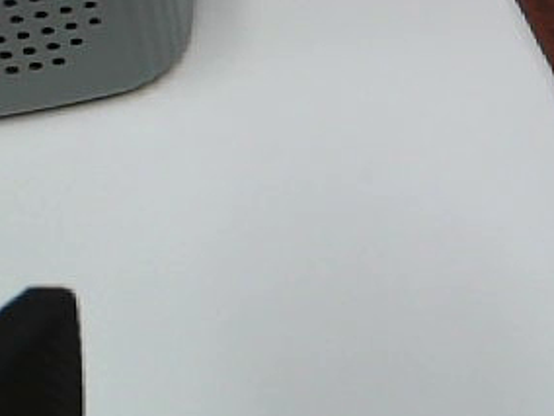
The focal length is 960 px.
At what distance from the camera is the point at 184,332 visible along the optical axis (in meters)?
0.405

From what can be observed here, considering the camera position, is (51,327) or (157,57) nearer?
(51,327)

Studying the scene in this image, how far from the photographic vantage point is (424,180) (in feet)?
1.441

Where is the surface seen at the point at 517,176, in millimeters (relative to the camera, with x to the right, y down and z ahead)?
(110, -14, 436)

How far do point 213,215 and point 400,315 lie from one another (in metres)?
0.096

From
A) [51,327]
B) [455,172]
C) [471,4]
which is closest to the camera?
[51,327]

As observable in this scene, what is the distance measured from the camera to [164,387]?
39.3 centimetres

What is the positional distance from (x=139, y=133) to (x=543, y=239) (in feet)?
0.640

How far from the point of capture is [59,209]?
0.445 metres

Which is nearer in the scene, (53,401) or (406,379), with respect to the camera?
(53,401)

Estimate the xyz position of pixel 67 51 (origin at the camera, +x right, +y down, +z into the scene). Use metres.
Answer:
(-0.095, -0.071, 0.442)

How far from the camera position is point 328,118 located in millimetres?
464

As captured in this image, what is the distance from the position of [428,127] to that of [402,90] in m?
0.027

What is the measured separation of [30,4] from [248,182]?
0.403ft

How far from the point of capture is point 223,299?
1.353 feet

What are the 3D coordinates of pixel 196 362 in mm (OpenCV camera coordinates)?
(-32, 61, 397)

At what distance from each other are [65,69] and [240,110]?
0.275 ft

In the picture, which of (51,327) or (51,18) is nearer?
(51,327)

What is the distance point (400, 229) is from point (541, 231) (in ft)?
0.202

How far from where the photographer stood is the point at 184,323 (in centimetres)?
40.8

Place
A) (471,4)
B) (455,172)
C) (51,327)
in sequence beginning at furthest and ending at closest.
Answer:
1. (471,4)
2. (455,172)
3. (51,327)

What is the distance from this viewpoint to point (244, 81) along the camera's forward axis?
482 mm

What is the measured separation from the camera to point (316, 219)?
0.431 m
